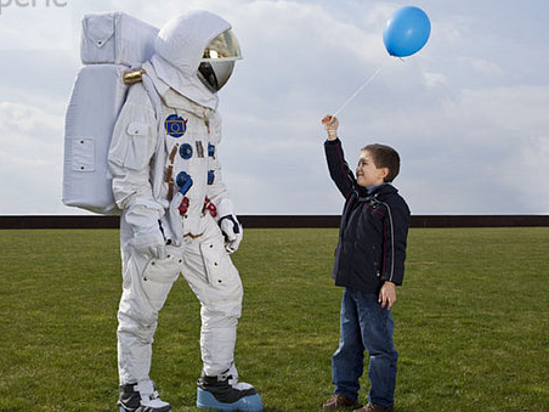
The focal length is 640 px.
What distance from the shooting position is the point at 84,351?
5857 mm

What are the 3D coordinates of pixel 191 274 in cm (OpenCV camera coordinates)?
(-55, 45, 426)

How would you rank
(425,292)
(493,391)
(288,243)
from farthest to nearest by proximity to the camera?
(288,243), (425,292), (493,391)

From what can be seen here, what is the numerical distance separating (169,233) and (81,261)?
983 cm

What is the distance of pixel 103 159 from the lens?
397 cm

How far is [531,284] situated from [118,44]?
8.59m

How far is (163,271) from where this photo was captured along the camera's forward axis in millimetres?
3969

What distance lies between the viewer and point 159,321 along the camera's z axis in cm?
718

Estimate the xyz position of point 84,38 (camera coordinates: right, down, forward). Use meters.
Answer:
(-1.23, -1.09, 4.12)

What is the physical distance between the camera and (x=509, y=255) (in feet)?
49.8

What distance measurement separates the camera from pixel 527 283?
421 inches

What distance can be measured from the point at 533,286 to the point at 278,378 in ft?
22.3

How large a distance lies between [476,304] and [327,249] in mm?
7822

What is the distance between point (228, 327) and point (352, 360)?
844mm

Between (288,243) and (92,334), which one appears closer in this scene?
(92,334)

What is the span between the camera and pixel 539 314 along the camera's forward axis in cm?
815

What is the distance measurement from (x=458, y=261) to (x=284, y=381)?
9608 millimetres

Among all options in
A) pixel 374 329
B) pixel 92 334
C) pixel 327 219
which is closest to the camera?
pixel 374 329

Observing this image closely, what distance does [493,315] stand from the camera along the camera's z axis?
801 cm

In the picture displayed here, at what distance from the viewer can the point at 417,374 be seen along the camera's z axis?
522 centimetres

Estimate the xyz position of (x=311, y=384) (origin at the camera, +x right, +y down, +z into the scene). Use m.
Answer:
(0.28, 1.34, 4.86)

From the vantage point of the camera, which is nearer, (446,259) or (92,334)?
(92,334)

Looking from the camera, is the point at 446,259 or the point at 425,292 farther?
the point at 446,259
